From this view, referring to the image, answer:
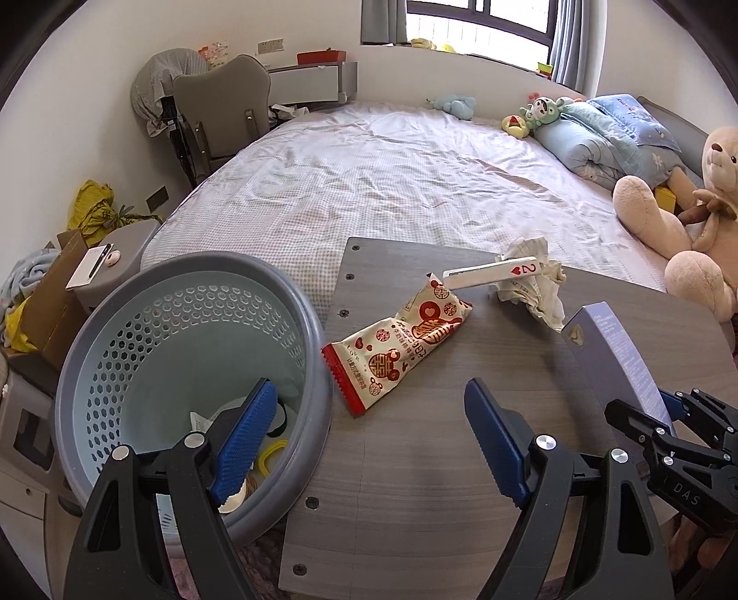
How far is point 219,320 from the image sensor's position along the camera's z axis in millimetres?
292

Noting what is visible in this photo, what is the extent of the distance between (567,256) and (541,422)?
16.95 inches

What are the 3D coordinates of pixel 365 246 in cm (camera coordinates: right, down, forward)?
(-0.5, -7.1, 28.6)

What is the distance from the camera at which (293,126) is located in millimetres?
925

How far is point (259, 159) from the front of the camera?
68.5 cm

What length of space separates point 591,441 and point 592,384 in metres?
0.053

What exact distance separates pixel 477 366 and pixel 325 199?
45.4 centimetres

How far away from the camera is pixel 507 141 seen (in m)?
0.964

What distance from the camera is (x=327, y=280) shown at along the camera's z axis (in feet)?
1.318

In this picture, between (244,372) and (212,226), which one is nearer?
(244,372)

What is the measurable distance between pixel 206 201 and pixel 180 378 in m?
0.437

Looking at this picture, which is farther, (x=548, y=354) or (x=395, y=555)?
(x=548, y=354)

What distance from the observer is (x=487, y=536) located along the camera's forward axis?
12.5cm

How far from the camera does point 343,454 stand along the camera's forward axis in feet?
0.531

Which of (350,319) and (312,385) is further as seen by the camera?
(350,319)

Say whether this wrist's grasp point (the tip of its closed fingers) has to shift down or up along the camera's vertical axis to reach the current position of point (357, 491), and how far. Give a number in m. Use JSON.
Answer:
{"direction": "down", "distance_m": 0.071}

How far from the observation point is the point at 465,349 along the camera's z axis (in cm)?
21.2

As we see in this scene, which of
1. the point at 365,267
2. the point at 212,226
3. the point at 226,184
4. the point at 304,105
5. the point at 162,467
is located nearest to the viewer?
the point at 162,467

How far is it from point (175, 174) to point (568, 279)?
1845 mm

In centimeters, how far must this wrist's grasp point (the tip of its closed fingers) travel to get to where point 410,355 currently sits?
6.6

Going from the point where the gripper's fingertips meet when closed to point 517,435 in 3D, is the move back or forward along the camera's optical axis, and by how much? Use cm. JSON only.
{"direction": "back", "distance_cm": 5.6}

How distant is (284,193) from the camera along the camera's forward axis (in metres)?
0.550

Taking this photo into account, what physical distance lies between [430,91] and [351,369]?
171.4cm

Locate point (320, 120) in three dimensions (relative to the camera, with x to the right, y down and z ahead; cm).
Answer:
(-21.1, -82.1, 98.4)

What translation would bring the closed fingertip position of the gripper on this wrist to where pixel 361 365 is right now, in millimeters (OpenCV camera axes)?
(-5, -3, 48)

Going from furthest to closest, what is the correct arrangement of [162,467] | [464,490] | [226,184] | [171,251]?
[226,184], [171,251], [464,490], [162,467]

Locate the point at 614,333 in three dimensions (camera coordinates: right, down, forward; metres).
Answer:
(0.171, 0.013, 0.144)
